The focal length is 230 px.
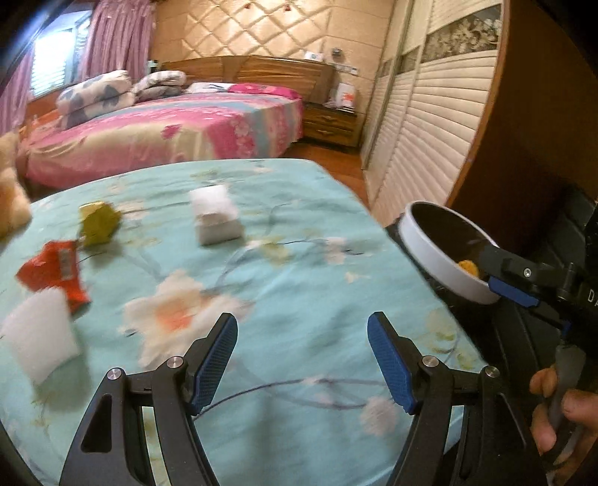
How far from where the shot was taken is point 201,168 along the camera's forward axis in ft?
1.137

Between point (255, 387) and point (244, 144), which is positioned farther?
point (244, 144)

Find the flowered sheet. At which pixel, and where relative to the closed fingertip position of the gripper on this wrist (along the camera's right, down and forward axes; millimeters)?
(299, 269), offset (-2, -23, 87)

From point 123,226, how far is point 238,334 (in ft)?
0.657

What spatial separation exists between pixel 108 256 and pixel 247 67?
2398mm

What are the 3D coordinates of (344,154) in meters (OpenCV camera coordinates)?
(0.393, -0.963, 2.028)

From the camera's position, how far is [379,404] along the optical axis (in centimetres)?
13.4

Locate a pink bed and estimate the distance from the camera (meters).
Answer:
[168,131], 0.536 meters

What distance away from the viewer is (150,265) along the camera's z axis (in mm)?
189

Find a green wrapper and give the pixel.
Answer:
(98,222)

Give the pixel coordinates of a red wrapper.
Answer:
(56, 270)

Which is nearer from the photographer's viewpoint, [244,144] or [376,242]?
[376,242]

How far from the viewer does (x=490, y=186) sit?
395 mm

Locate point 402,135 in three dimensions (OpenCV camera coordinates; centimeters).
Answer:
(48.0, -57.7, 93.5)

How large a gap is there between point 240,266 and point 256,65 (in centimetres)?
238.9

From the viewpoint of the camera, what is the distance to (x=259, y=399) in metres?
0.127

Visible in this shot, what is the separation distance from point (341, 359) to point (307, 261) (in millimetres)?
102

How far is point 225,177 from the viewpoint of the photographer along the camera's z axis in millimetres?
332

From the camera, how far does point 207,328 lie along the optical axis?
0.520ft

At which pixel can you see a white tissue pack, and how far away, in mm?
(216,215), 224 mm

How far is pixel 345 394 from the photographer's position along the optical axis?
13.8 centimetres

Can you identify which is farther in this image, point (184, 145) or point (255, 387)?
point (184, 145)
